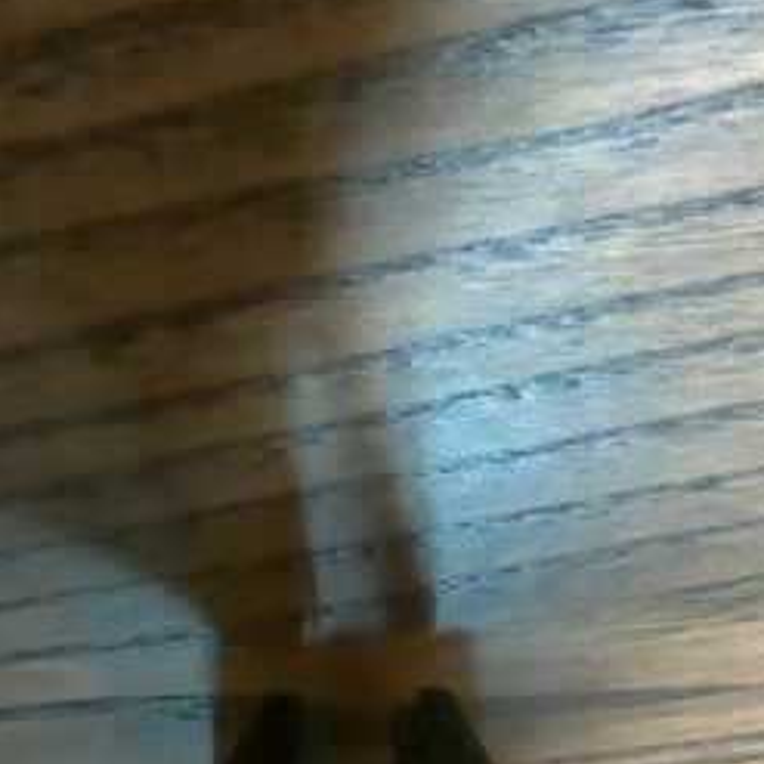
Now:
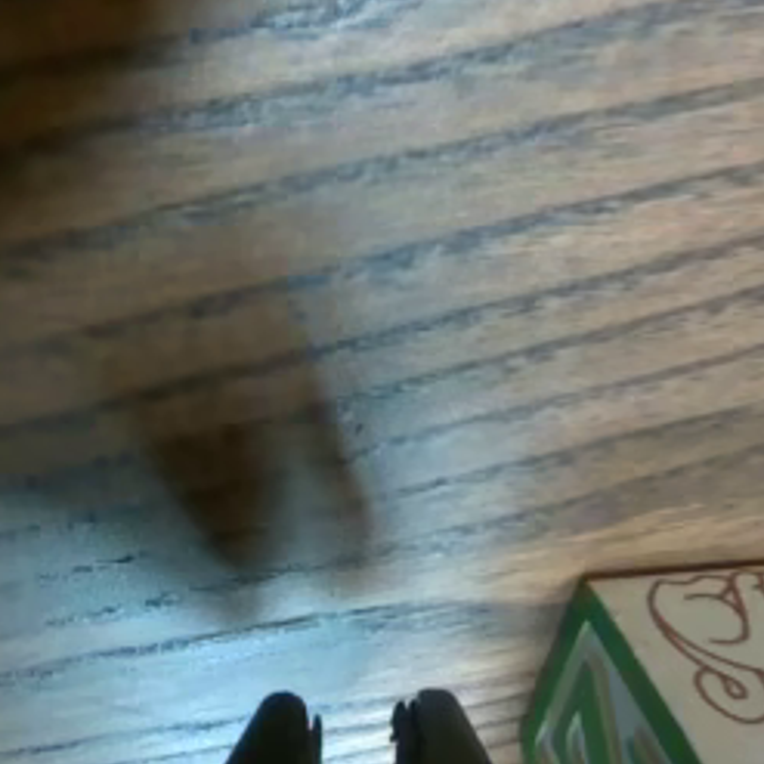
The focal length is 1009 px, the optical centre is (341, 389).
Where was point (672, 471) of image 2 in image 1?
[501, 570]
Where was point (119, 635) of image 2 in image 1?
out of view
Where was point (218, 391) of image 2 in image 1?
out of view
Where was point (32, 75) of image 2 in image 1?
out of view
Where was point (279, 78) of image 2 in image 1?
out of view
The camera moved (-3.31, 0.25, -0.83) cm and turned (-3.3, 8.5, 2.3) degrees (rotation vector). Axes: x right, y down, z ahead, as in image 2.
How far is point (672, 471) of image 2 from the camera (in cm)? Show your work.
Same point in image 1: (501, 570)
Lens distortion: small
Corrected for the turn = (501, 570) rotated by (3.3, -8.5, -2.3) degrees = (355, 505)
Parallax in x = 355 - 672 = -317 px
Pixels from centre = 355 - 341 = 14 px
Depth = (focal length · move right - pixels from centre · move ahead) / parallax = (1009 · (-3.31) - 14 · (-0.83)) / (-317) = (-3339.79 - (-11.62)) / (-317) = -3328.17 / (-317) = 10.5 cm
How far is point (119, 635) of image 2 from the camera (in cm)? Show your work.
Same point in image 1: out of view, so can't triangulate
Depth ≈ 9.9 cm
